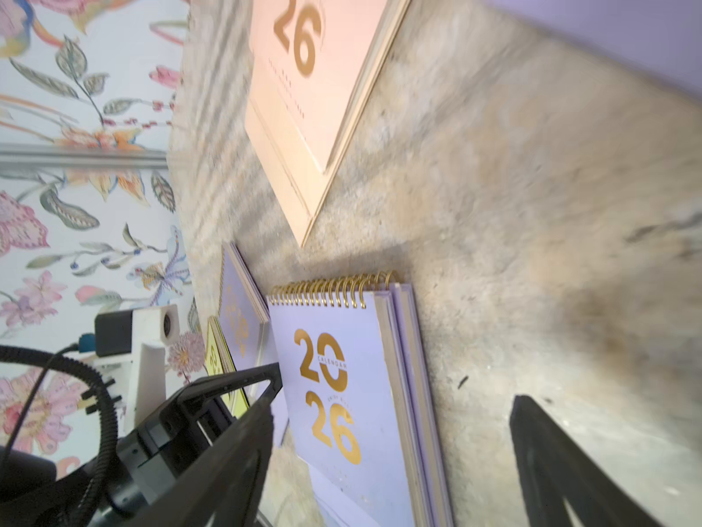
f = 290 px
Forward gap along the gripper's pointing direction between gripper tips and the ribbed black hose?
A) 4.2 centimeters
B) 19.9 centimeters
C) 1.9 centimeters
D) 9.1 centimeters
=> D
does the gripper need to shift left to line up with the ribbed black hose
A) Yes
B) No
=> A
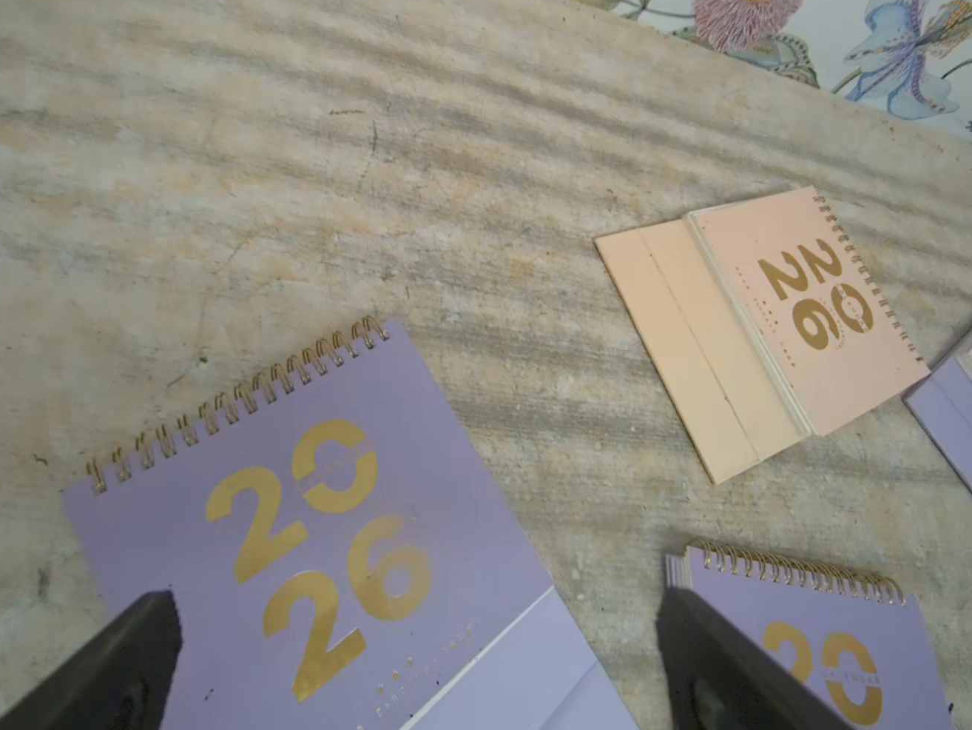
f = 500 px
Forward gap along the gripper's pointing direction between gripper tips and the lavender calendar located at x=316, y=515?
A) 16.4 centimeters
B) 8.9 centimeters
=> B
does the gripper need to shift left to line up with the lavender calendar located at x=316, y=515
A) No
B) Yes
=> B
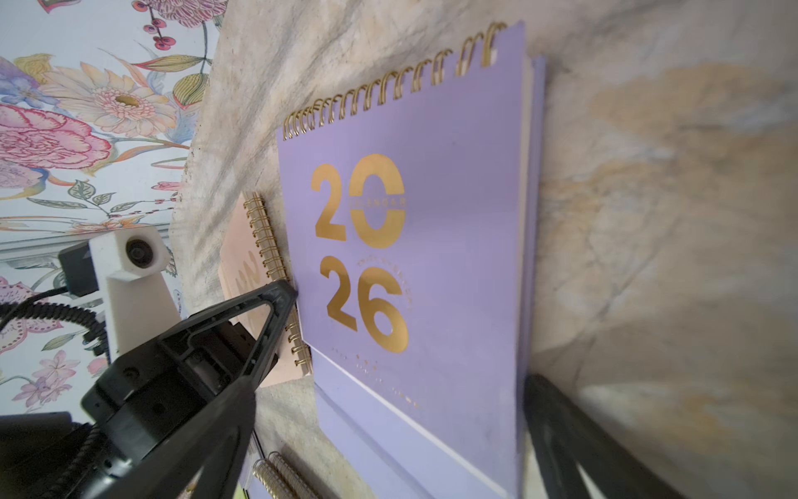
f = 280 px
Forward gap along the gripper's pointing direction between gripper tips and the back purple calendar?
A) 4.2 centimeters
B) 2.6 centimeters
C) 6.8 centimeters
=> A
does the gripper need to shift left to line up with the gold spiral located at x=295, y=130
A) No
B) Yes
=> B
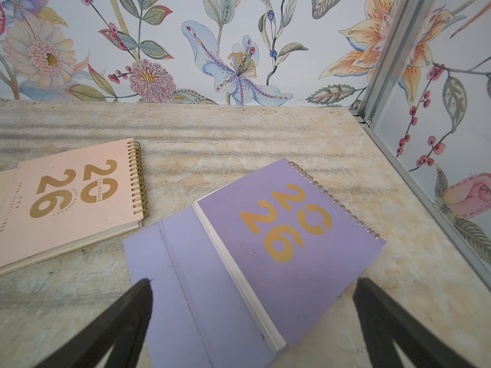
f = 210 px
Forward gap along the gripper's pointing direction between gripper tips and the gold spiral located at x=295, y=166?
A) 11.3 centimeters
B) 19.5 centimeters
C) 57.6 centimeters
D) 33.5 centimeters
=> B
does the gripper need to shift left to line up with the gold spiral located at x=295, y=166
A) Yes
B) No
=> B
